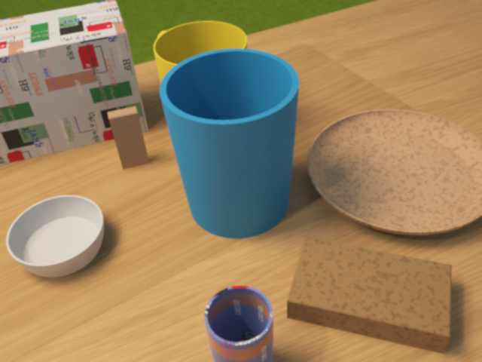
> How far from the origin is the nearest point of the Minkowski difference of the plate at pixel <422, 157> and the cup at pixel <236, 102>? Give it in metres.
0.016
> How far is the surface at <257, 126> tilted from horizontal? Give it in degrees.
88
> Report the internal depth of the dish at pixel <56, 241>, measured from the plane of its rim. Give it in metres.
0.018
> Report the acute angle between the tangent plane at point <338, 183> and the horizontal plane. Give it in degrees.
0
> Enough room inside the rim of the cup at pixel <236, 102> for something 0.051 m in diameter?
yep
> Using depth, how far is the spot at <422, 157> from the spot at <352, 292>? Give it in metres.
0.166
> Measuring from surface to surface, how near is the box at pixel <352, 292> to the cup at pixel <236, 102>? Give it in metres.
0.033
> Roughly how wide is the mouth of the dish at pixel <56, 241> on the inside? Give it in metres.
0.066
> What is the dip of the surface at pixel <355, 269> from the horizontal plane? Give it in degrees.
0
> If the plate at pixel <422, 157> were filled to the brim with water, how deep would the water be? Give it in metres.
0.013
